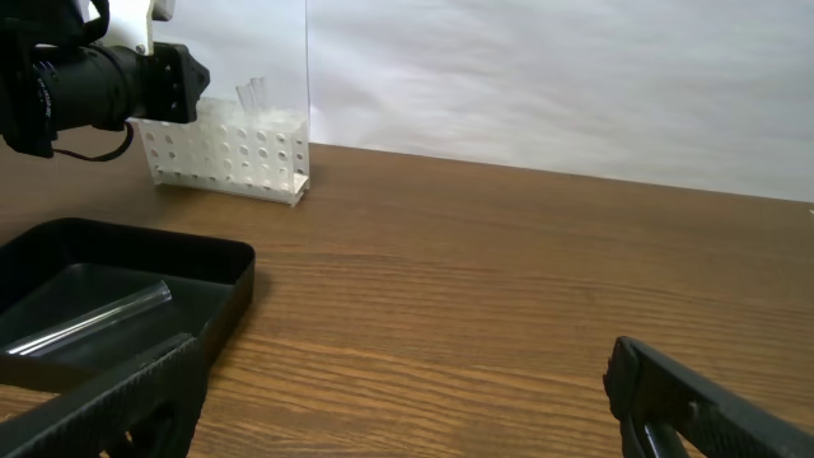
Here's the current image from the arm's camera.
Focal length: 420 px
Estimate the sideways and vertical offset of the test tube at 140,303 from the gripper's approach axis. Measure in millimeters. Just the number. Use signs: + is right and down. (-217, 134)
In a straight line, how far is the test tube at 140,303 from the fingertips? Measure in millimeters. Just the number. 318
